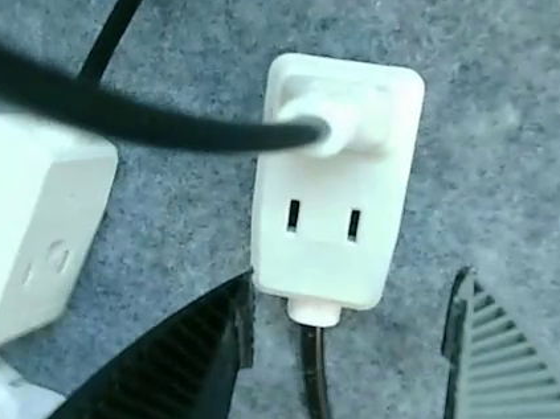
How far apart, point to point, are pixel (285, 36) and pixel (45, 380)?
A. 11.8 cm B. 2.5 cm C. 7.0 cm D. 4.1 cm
A
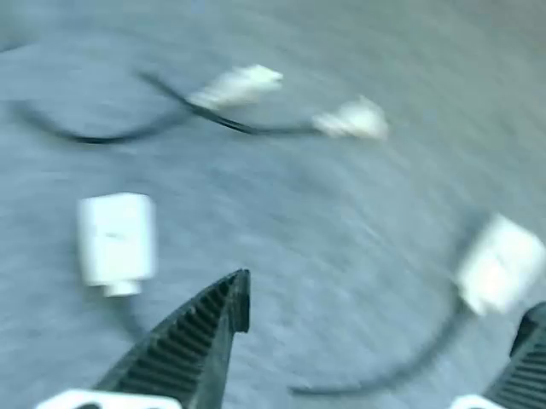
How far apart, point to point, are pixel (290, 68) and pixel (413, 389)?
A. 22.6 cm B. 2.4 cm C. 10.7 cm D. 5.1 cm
A
